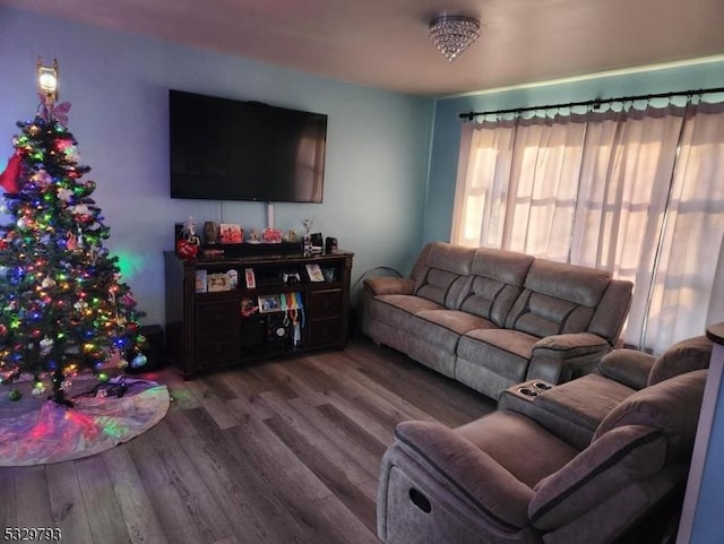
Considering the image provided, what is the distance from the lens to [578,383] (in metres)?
2.41

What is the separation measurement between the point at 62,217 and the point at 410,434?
2.32 m

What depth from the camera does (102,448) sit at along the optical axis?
8.00 ft

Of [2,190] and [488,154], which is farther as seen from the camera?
[488,154]

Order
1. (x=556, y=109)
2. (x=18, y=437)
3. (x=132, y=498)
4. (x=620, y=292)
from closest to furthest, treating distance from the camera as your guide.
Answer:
(x=132, y=498), (x=18, y=437), (x=620, y=292), (x=556, y=109)

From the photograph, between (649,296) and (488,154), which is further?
(488,154)

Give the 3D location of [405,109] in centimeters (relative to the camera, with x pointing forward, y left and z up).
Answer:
(479, -47, 175)

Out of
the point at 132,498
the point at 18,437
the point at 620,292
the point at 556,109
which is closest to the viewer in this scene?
the point at 132,498

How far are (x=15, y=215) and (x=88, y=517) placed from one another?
1.68m

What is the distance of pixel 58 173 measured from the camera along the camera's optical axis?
258cm

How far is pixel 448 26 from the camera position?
248 centimetres

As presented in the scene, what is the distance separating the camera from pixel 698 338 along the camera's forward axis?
78.5 inches

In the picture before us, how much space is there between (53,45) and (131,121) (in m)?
0.63

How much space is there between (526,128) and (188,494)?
3.80 m

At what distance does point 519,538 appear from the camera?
4.26ft

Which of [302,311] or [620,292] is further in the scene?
[302,311]

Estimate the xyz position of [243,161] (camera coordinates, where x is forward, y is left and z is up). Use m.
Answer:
(3.73, 0.98, 0.92)

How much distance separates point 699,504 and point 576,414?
3.17ft

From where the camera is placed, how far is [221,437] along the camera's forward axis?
104 inches

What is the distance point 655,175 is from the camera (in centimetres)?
323

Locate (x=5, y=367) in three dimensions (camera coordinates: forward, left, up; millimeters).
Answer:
(2551, 2035, -542)

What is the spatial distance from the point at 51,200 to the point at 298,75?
7.58 feet

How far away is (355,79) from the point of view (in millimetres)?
4152
